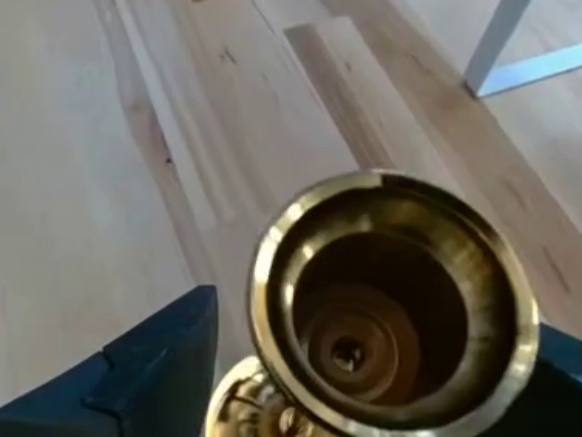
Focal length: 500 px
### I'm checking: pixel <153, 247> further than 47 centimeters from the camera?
no

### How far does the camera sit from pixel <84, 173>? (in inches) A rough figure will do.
Its depth is about 10 inches.

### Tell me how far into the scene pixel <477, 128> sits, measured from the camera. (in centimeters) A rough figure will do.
The depth is 28 centimeters.

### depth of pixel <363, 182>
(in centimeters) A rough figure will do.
Maybe 6 centimeters.

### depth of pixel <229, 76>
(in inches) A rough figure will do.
It's roughly 11 inches from the lens.

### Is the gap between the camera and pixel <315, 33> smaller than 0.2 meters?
no

